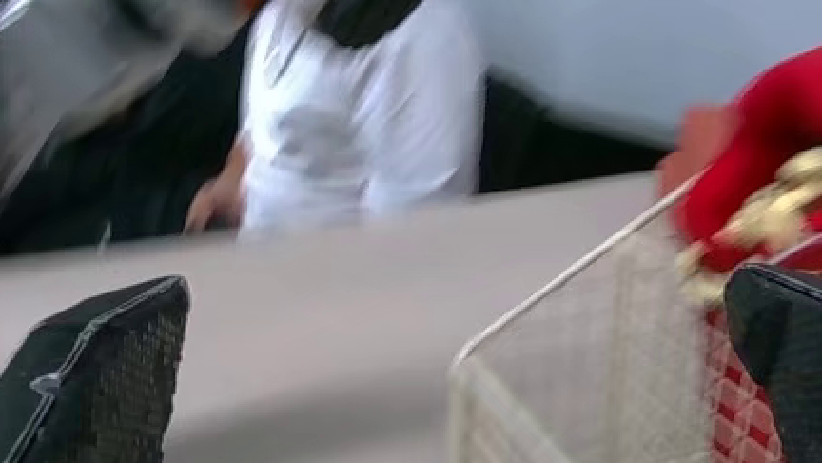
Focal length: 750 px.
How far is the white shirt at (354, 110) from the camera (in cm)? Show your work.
Actual size ≈ 30.8 cm
Endpoints: (242, 115), (481, 106)
Size in the image = sqrt((481 - 242)^2 + (115 - 106)^2) = 239 px
Distance = focal length * actual size / size in the image = 750 * 30.8 / 239 = 96.7 cm
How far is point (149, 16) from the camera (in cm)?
24.1
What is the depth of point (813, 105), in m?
0.18
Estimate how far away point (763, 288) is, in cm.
9.2
